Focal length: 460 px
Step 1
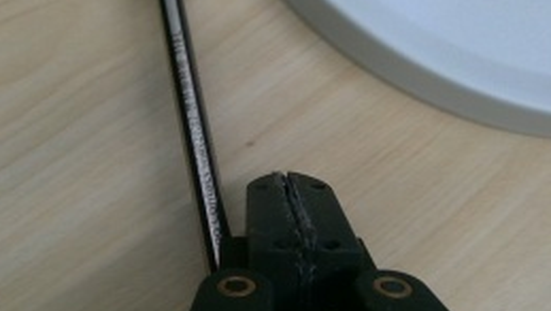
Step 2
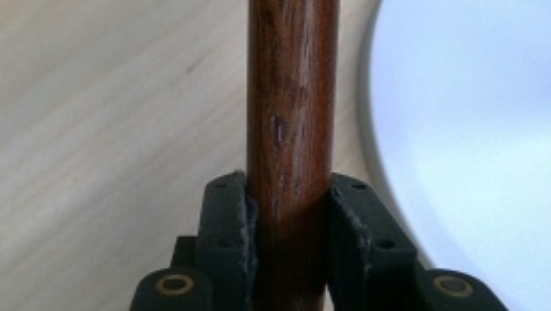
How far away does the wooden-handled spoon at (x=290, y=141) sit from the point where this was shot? 0.084 metres
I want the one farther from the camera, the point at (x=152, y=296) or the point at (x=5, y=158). the point at (x=5, y=158)
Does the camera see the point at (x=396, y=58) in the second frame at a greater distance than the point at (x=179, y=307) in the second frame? yes
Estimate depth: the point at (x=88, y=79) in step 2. 0.179 metres
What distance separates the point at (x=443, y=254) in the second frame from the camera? 0.164 metres
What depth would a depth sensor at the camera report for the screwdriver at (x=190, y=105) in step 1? 0.112 metres
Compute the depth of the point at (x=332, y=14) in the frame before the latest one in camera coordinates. 0.127 metres
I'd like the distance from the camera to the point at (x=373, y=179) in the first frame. 0.124 metres
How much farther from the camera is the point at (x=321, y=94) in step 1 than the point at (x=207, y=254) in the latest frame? 0.058 metres
